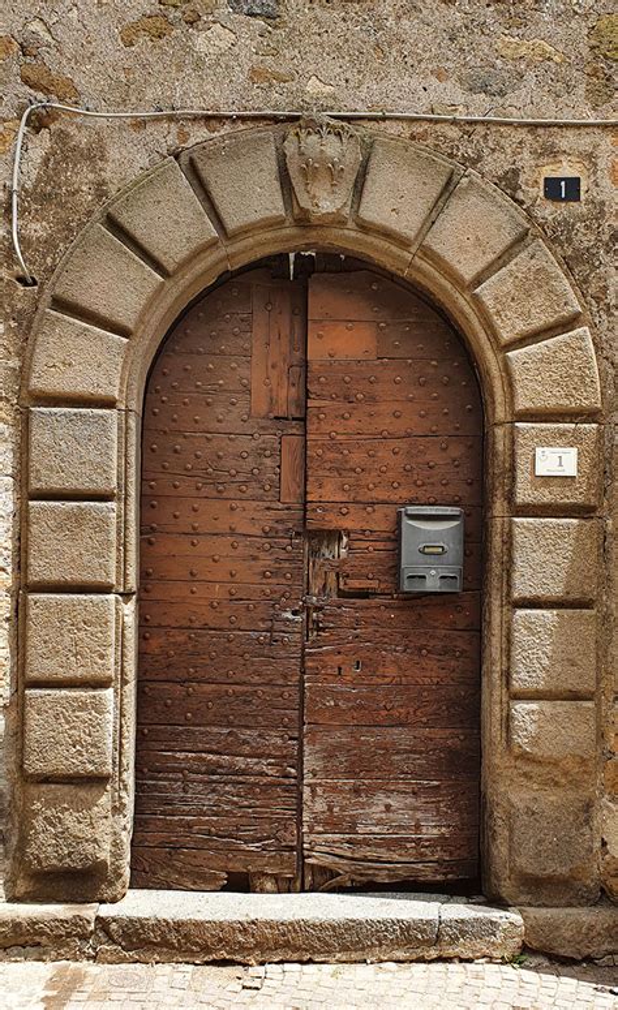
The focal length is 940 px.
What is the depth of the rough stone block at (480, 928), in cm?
358.2
